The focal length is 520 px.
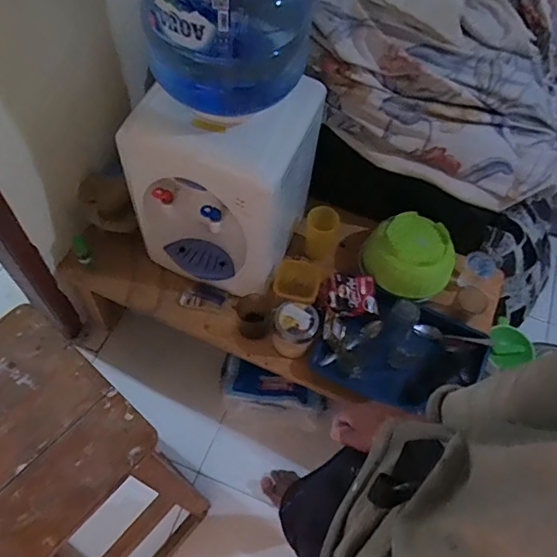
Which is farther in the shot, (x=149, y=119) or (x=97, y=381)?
(x=149, y=119)

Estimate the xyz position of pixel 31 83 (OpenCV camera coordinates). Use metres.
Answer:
(-0.528, -0.415, 1.106)

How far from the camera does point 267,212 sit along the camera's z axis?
95.1 centimetres

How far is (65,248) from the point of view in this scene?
1193 mm

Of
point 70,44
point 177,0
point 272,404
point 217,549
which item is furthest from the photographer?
point 272,404

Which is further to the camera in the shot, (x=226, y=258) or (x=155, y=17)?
(x=226, y=258)

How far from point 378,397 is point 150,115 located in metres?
0.706

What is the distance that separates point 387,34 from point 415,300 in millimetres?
558

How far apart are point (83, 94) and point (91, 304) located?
521 millimetres

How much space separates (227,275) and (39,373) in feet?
1.677

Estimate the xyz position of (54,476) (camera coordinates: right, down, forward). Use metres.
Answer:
(-0.275, 0.244, 0.635)

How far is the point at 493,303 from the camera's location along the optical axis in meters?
1.179

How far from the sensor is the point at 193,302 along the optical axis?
3.810 ft

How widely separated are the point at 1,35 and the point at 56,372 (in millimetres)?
737

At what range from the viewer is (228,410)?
140.8 centimetres

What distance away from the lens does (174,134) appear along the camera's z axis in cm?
89.9

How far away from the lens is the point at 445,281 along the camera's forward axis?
45.53 inches

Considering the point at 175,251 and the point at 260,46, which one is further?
the point at 175,251

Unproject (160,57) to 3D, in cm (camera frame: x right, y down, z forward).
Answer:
(-18.4, -34.4, 80.7)

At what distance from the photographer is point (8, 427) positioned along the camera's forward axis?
66.3cm

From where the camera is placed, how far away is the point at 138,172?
98.6 centimetres

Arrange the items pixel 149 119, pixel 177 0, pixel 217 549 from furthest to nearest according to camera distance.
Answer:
pixel 217 549 → pixel 149 119 → pixel 177 0

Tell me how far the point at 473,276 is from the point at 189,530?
87.1cm
